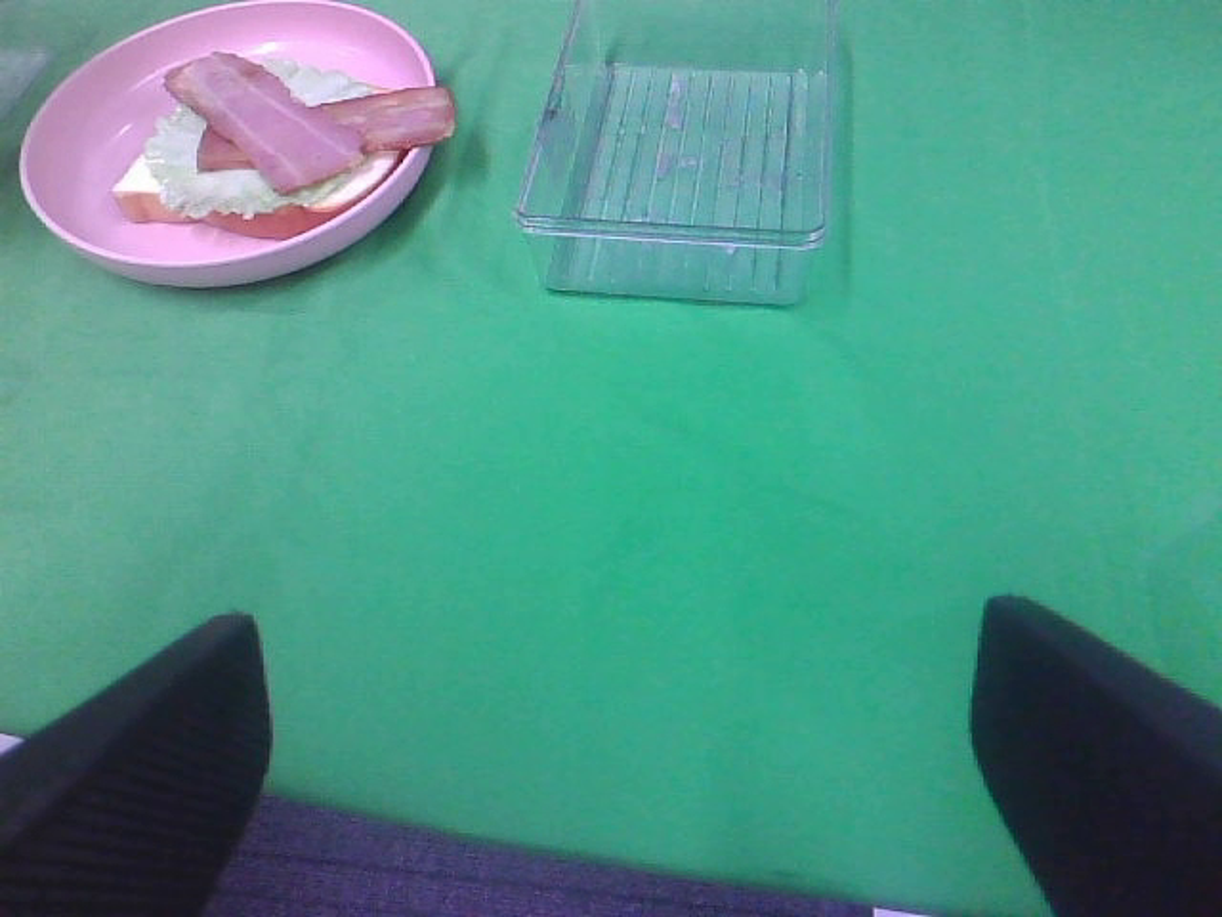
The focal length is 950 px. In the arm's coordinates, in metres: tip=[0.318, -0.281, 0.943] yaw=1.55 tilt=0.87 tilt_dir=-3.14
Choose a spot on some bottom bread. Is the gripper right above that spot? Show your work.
Bottom bread: at (136, 193)
Spot straight below the gripper: (615, 842)
Error right in the picture ~ -0.221 m
Error up in the picture ~ 0.283 m
Picture right, in the arm's axes = (cos(yaw), sin(yaw)) = (cos(1.55), sin(1.55)) = (0.021, 1.000)
Picture up, in the arm's axes = (-sin(yaw), cos(yaw)) = (-1.000, 0.021)
Move = error right * picture right + error up * picture up = -0.221 * (0.021, 1.000) + 0.283 * (-1.000, 0.021) = (-0.288, -0.215) m
New position = tip + move = (0.318, -0.281) + (-0.288, -0.215) = (0.030, -0.496) m
Length of the move = sqrt((-0.288)**2 + (-0.215)**2) = 0.359 m
Lined up (within 0.02 m)? 0.359 >= 0.02, so no
